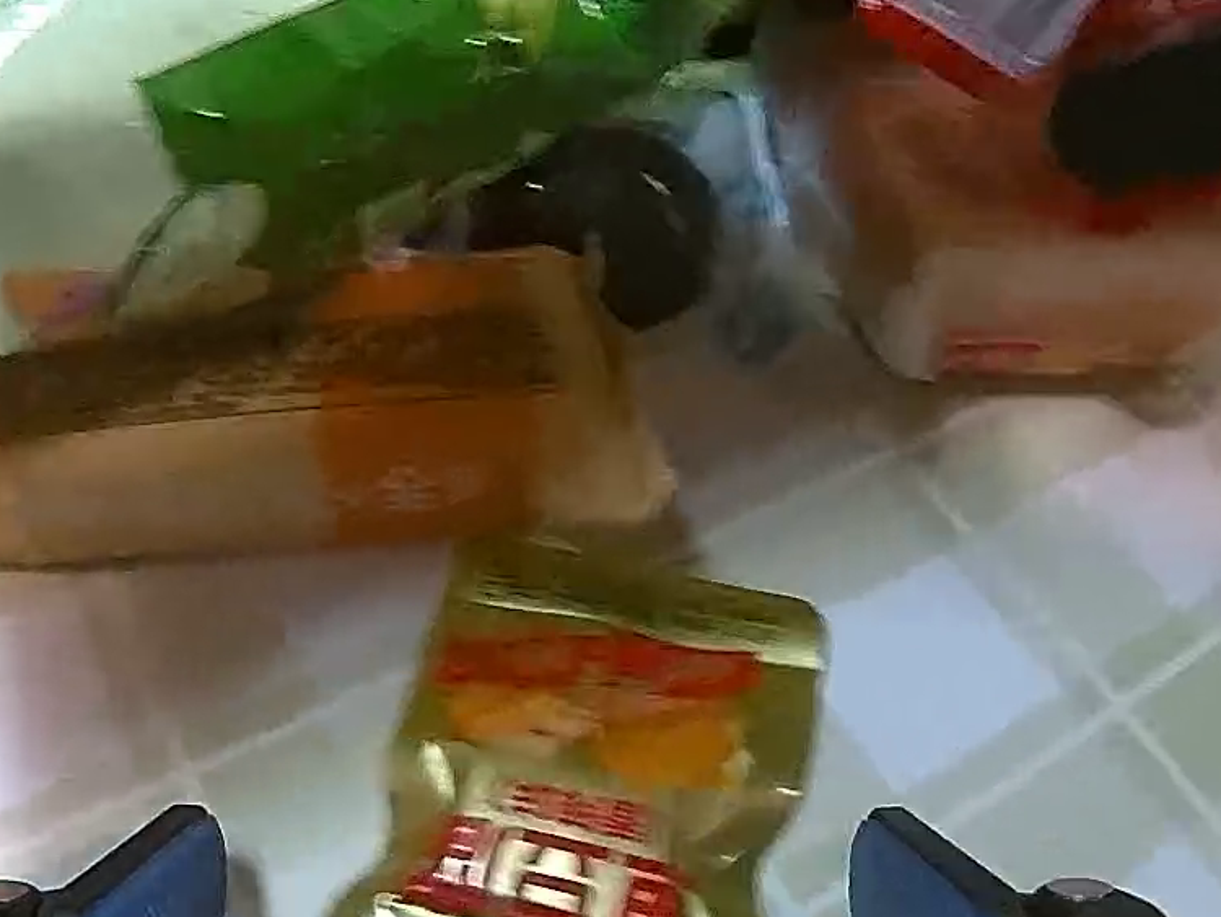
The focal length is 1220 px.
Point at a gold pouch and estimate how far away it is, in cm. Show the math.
Position in the image: (582, 842)
Opposite edges: (388, 778), (760, 868)
Span in the image = sqrt((760 - 388)^2 + (868 - 778)^2) = 383 px
Actual span ≈ 5.4 cm
Depth = focal length * actual span / span in the image = 1220 * 5.4 / 383 = 17.2 cm
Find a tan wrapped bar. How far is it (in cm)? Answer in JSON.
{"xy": [280, 451], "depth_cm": 17.9}
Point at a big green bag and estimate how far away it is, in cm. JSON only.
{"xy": [297, 28], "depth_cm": 11.8}
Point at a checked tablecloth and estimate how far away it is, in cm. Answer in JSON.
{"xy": [1127, 614], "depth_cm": 19.0}
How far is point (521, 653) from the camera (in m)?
0.18
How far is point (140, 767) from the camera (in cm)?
17.3
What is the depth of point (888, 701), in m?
0.18
